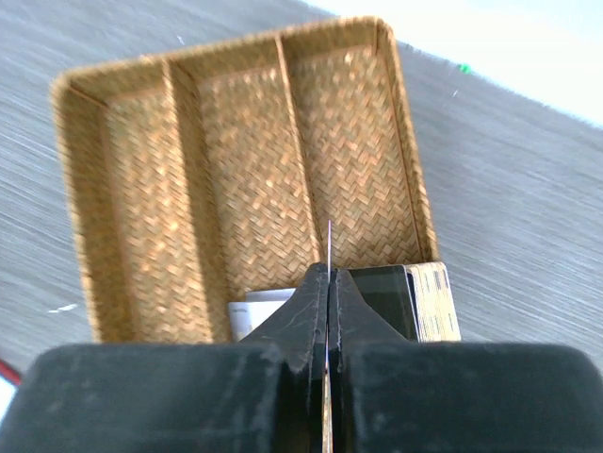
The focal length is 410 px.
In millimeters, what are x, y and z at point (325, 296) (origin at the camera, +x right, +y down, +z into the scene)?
(7, 19, 109)

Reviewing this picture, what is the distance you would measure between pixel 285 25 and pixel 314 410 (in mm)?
364

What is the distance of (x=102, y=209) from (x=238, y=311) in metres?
0.138

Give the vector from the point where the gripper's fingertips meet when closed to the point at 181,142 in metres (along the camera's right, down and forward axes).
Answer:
(-0.097, -0.078, 0.156)

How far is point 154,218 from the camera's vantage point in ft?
1.184

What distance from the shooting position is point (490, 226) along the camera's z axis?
331 millimetres

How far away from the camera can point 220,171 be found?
353 mm

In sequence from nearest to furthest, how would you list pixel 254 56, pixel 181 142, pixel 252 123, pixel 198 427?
pixel 198 427 → pixel 181 142 → pixel 254 56 → pixel 252 123

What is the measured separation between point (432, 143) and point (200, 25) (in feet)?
0.755

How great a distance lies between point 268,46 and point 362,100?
0.086 m

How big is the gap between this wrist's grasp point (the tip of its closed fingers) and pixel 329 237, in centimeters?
18.6

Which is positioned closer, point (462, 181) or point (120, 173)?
point (462, 181)

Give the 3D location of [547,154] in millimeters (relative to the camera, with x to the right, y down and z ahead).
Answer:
(210, -62, 328)

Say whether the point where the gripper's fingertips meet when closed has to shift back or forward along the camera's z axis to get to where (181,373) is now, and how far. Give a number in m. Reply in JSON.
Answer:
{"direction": "back", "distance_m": 0.116}

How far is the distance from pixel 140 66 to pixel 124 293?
7.10 inches

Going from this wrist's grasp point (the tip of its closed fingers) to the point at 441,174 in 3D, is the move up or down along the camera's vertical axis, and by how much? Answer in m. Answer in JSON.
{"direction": "up", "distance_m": 0.062}

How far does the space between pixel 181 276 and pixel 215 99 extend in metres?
0.154

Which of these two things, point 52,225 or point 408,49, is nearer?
point 408,49

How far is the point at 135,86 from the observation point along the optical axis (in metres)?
0.346

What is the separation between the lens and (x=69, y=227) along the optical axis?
375 millimetres

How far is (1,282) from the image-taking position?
0.381 m

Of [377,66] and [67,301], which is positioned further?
[67,301]

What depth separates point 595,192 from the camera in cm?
32.2

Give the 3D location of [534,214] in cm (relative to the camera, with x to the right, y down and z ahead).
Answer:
(19.8, -1.0, 32.8)

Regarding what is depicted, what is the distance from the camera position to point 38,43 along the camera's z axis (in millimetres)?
385

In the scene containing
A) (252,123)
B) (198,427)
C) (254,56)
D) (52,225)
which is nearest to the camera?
(198,427)

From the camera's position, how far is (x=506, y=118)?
0.333m
